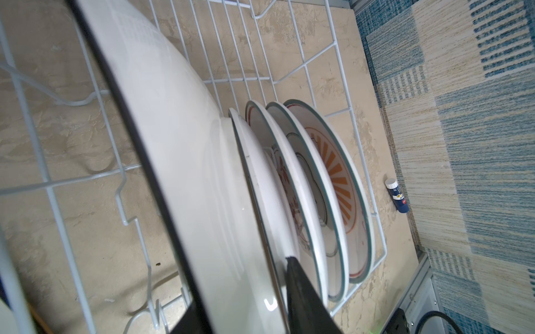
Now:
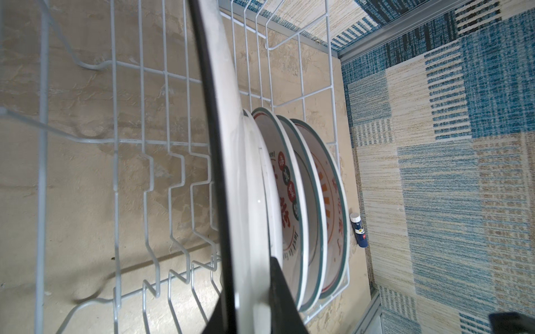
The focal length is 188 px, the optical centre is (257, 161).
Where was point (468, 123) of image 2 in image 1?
[530, 47]
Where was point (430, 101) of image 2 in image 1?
[475, 31]
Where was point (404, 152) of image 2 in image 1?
[444, 101]
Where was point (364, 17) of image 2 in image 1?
out of view
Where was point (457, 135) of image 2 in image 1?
[516, 66]
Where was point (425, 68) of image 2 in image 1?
out of view
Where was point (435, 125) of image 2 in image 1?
[483, 60]
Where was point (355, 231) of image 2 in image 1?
[393, 198]
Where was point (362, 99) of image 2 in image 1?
[386, 49]
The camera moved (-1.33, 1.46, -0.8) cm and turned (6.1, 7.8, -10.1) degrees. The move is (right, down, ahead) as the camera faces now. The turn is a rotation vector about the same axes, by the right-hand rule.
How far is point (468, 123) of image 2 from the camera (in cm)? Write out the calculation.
Match in image 1: (530, 47)
Lens distortion: small, but non-square pixels can throw off triangulation
Estimated depth ≈ 42.8 cm
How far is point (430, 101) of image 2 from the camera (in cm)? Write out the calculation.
Match in image 1: (475, 31)
Lens distortion: small, but non-square pixels can throw off triangulation
Estimated depth ≈ 47.3 cm
